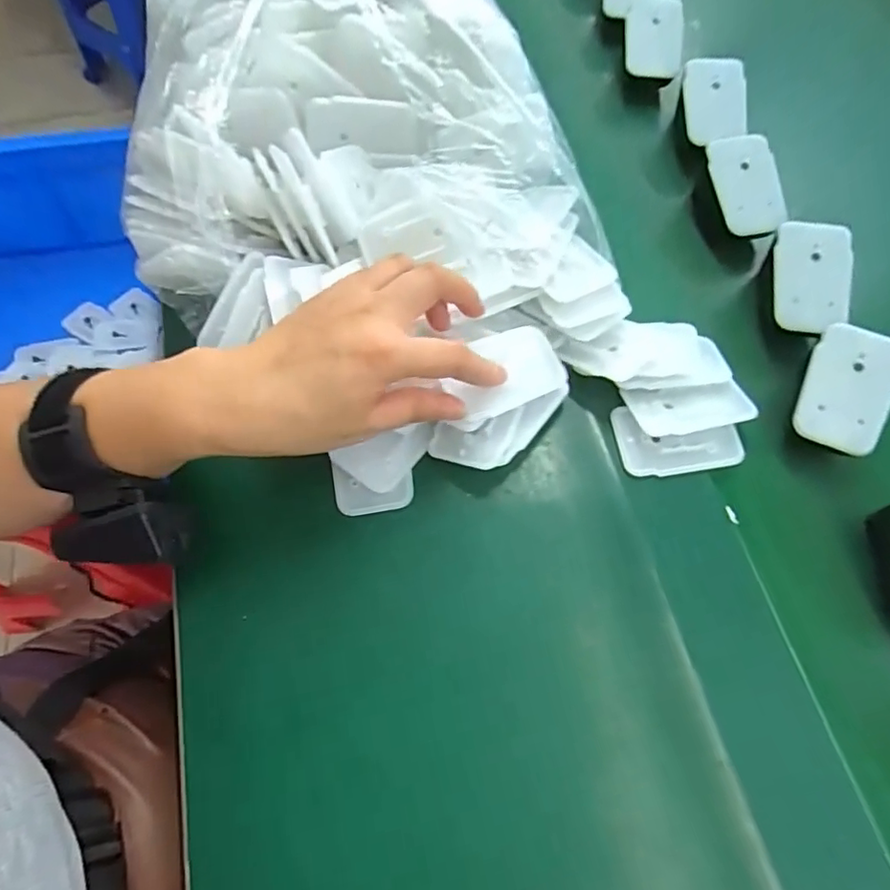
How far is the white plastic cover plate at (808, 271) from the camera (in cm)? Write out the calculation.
Edges: (811, 222), (811, 334)
Physical size ~ 6.8 cm
Size in pixels = 334 - 222 = 112 px
Focal length ~ 570 px
Distance = focal length * physical size / size in pixels = 570 * 6.8 / 112 = 34.6 cm
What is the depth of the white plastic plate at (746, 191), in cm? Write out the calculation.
Edges: (734, 136), (759, 236)
Physical size ~ 6.8 cm
Size in pixels = sqrt((759 - 734)**2 + (236 - 136)**2) = 103 px
Distance = focal length * physical size / size in pixels = 570 * 6.8 / 103 = 37.6 cm
